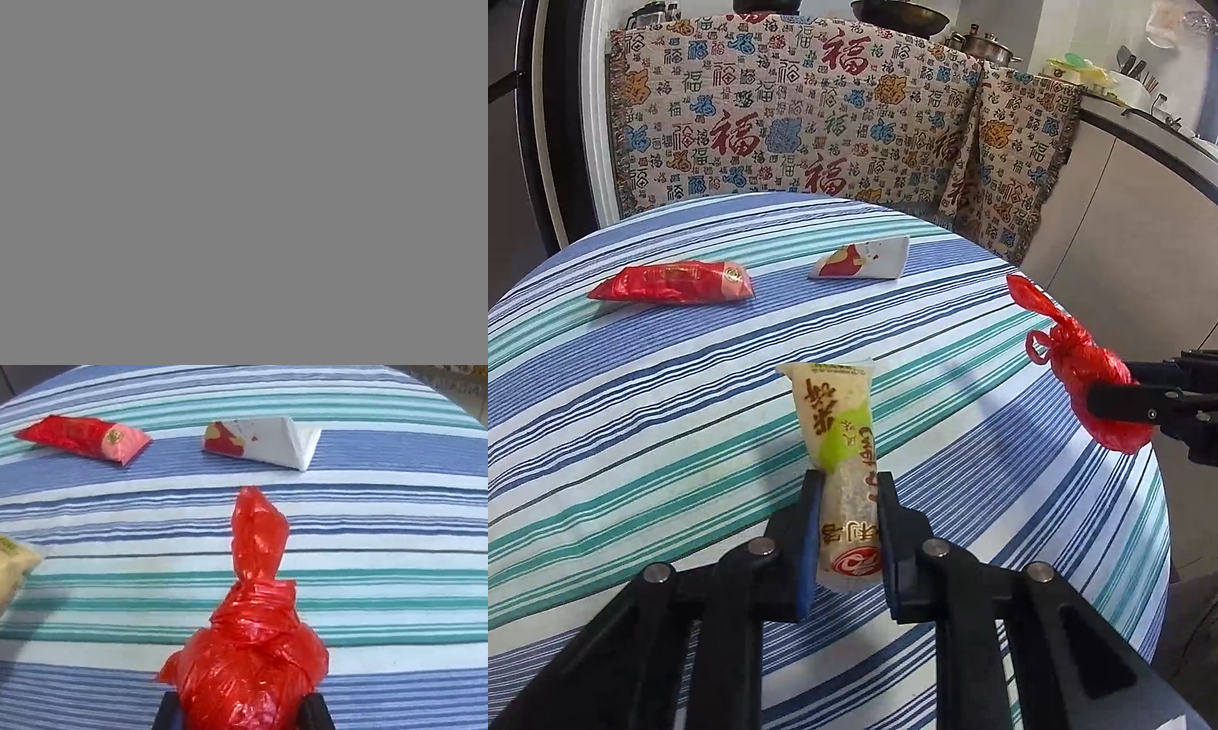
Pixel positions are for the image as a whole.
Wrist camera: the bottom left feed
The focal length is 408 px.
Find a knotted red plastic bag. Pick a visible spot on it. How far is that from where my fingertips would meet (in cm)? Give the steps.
Where the fingertips would meet: at (242, 713), depth ≈ 12.9 cm
Knotted red plastic bag: at (251, 686), depth ≈ 10.9 cm
Ahead = object depth − fingertip depth = 10.9 − 12.9 = -2.0 cm
Right of the fingertips ≈ 0.2 cm
Down from the fingertips ≈ -1.3 cm
Distance = √(ahead² + right² + down²) = √((-2.0)² + 0.2² + (-1.3)²) = 2.4 cm
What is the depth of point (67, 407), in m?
0.376
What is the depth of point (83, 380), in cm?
41.3
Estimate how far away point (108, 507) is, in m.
0.273
